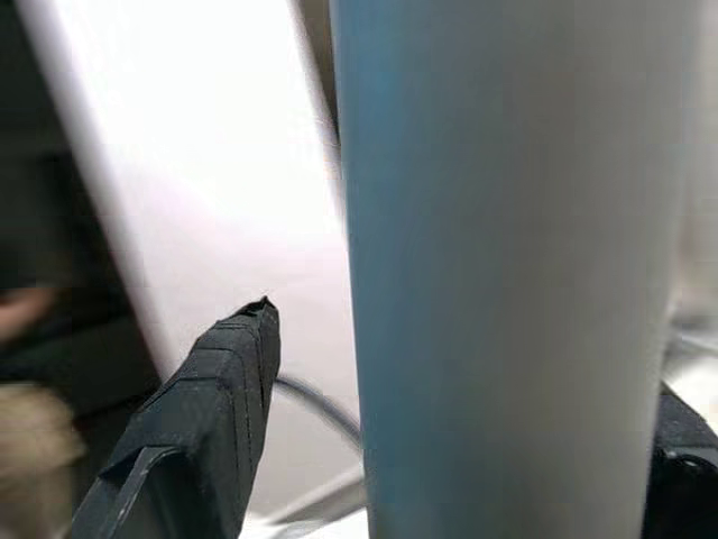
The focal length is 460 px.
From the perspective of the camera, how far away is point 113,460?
61mm

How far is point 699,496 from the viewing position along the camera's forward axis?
0.190ft

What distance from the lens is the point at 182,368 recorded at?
0.075 metres

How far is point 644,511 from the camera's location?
63 millimetres

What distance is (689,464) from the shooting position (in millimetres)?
57

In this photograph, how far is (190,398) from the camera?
0.068 m

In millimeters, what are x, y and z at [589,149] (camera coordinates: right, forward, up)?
(17, 34, 9)

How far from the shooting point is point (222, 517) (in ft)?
0.213

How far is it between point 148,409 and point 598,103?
69 millimetres

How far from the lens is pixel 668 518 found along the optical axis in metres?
0.067

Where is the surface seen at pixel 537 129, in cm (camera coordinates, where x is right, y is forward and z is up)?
(1.3, 3.4, 1.0)

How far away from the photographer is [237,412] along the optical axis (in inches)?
2.80

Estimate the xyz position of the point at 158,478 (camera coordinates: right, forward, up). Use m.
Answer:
(-0.026, 0.058, -0.028)
